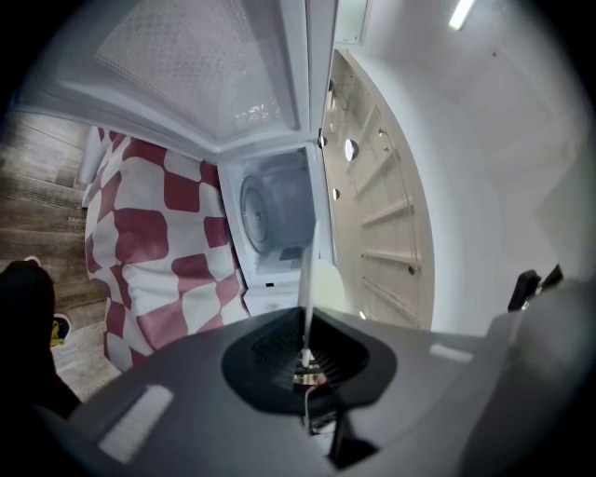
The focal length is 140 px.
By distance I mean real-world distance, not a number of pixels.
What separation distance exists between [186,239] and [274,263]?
242 mm

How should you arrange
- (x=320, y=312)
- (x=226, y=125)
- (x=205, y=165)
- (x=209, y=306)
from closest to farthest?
(x=320, y=312) < (x=226, y=125) < (x=209, y=306) < (x=205, y=165)

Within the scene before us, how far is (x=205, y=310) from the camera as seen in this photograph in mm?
206

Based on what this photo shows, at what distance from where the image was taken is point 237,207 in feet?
0.998

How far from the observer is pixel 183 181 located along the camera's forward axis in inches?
7.65

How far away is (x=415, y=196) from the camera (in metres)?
1.155

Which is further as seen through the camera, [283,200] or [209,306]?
[283,200]

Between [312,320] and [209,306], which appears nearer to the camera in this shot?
[312,320]

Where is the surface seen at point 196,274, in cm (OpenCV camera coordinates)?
(-17.9, 6.3, 20.5)

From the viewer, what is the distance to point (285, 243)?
1.882ft

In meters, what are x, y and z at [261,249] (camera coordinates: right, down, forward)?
(-0.115, 0.033, 0.405)

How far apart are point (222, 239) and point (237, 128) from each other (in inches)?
9.06

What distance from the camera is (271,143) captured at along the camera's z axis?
0.237 metres

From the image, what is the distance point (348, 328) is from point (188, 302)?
0.766 feet

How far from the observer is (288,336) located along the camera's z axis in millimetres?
82

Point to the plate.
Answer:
[306,280]

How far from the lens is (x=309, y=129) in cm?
20.2

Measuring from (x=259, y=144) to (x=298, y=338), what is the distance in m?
0.302
